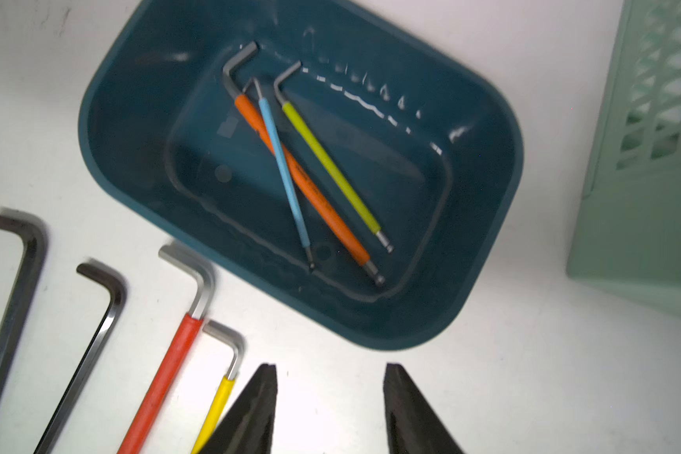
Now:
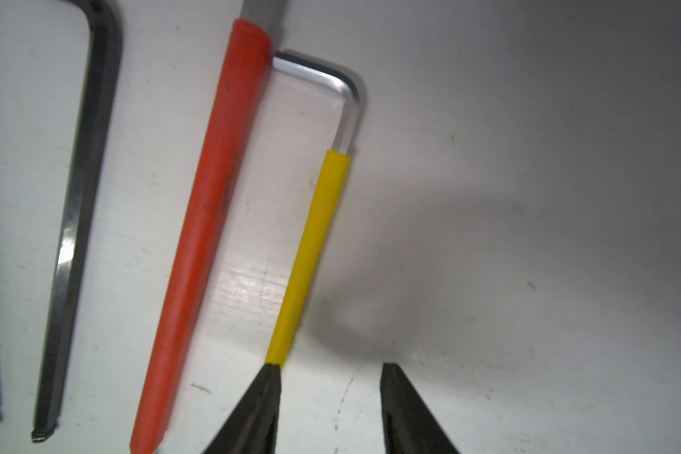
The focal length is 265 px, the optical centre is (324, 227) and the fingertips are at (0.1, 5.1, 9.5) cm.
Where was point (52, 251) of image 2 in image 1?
[46, 415]
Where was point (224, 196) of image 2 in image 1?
[165, 394]
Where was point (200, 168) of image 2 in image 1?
[156, 376]
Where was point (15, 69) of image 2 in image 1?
[59, 306]
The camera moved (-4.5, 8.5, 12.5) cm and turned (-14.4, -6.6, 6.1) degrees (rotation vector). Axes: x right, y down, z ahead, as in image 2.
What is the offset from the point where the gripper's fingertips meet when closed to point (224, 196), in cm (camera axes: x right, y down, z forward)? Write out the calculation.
Match in image 1: (165, 394)
Lens distortion: small, but non-square pixels can throw off triangulation
Depth by eye ≈ 10.6 cm
Right of the camera = (x - centre x) · depth / focal length = (224 - 324) · 10.6 / 265 = -4.0 cm
Down from the camera = (y - centre y) · depth / focal length = (196 - 227) · 10.6 / 265 = -1.2 cm
From the fingertips = (right, down, depth) - fingertips = (-4.0, -1.2, 10.6) - (0.1, 5.1, 9.5) = (-4.1, -6.3, 1.1) cm
Is that point where the fingertips would close? no
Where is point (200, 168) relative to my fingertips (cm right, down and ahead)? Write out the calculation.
Match in image 1: (156, 376)
Lens distortion: small, but non-square pixels can throw off triangulation
Depth by eye ≈ 10.2 cm
Right of the camera = (x - centre x) · depth / focal length = (200 - 324) · 10.2 / 265 = -4.8 cm
Down from the camera = (y - centre y) · depth / focal length = (168 - 227) · 10.2 / 265 = -2.3 cm
From the fingertips = (right, down, depth) - fingertips = (-4.8, -2.3, 10.2) - (0.1, 5.1, 9.5) = (-4.9, -7.4, 0.7) cm
Is that point where the fingertips would close? no
